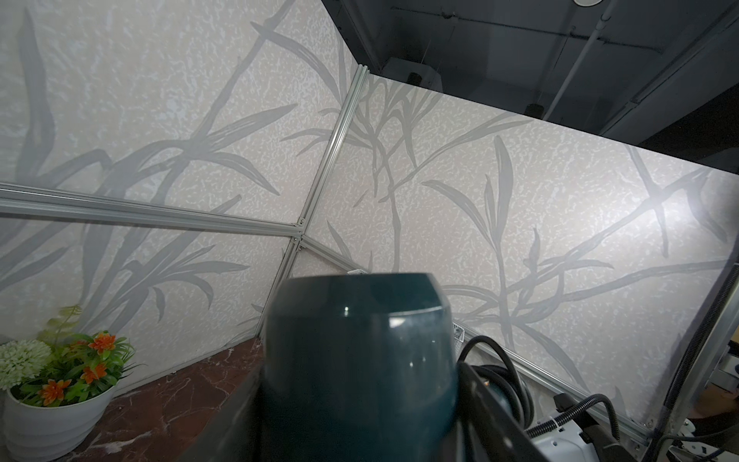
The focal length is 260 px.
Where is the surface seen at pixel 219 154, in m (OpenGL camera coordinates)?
(-0.330, 0.156, -0.575)

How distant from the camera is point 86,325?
47.7cm

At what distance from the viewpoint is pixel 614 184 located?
2.077ft

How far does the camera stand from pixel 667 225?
59.5 centimetres

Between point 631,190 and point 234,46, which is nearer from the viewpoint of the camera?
point 234,46

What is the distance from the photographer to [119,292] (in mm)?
505

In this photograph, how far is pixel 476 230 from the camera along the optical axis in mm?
740

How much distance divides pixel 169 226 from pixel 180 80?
10.57 inches

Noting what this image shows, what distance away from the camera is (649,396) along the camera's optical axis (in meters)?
0.588

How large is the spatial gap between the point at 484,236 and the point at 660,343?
431mm

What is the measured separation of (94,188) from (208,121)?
216 millimetres

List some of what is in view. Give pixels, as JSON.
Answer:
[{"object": "barrel", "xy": [359, 339]}]

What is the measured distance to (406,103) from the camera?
2.729 ft

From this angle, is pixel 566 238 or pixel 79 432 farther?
pixel 566 238

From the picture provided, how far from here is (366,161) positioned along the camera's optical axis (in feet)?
2.852

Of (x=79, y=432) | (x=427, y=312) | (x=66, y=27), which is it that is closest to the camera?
(x=427, y=312)

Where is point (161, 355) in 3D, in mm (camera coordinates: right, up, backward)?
(-512, -291, -640)

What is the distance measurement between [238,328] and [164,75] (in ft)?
2.297
